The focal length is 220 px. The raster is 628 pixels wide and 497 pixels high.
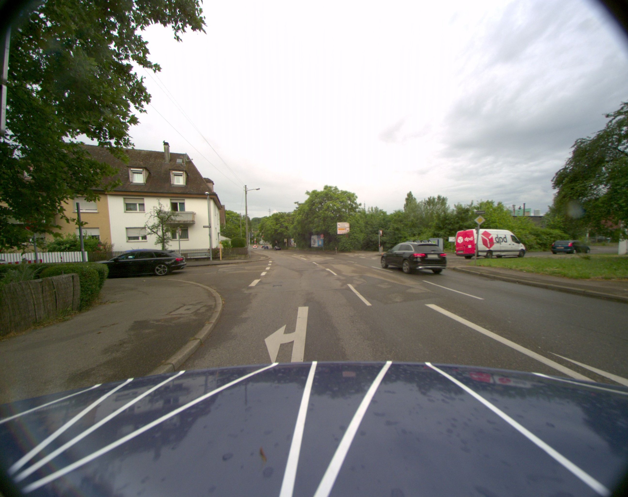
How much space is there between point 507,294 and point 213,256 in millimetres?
20705

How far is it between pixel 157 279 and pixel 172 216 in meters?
9.80

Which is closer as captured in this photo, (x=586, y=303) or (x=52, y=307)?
(x=52, y=307)

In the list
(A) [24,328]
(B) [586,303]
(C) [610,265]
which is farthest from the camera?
(C) [610,265]

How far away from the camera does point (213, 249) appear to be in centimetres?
2054

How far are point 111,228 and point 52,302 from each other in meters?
21.7

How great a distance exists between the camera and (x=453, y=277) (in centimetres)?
1019

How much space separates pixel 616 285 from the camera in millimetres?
7204

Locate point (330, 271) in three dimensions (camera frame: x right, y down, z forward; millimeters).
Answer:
(933, 1278, 13921)

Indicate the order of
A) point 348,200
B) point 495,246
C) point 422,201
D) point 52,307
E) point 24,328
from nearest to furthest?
point 24,328 → point 52,307 → point 495,246 → point 348,200 → point 422,201

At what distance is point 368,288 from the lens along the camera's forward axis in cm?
826

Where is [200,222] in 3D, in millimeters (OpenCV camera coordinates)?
(-12195, -3013, 23383)

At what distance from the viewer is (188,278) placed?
11.9 meters

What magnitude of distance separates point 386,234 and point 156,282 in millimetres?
37394

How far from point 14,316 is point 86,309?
1634 mm

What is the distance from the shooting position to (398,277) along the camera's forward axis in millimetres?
10712

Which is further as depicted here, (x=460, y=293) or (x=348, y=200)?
(x=348, y=200)

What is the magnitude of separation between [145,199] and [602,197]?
3176 centimetres

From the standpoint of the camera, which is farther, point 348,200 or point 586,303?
point 348,200

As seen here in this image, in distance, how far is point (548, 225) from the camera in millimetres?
37780

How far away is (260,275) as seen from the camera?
41.3 feet

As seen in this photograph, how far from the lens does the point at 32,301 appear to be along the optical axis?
403 cm

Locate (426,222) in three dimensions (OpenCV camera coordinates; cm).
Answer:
(2006, -510, 3976)
